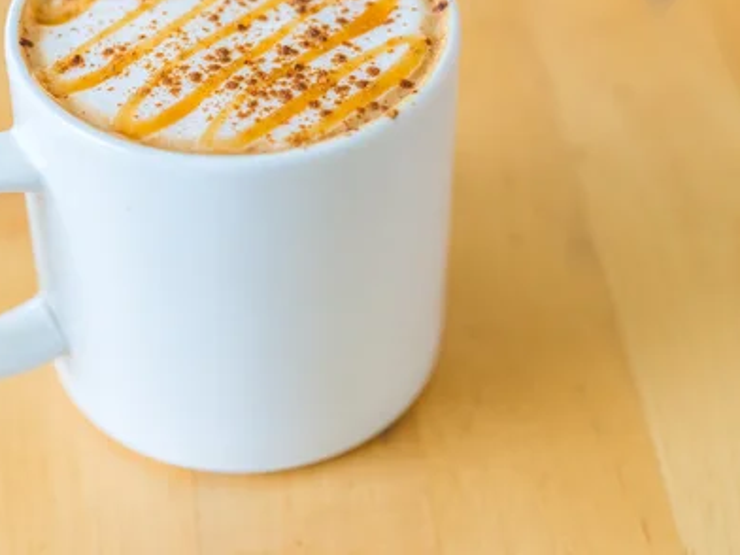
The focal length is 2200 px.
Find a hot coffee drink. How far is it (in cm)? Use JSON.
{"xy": [235, 25], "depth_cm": 42.7}
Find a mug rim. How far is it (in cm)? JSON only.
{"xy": [231, 157], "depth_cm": 39.3}
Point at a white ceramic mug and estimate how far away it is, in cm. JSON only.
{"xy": [201, 272], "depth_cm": 40.5}
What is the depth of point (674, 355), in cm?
46.6
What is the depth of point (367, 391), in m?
0.436
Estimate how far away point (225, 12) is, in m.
0.430
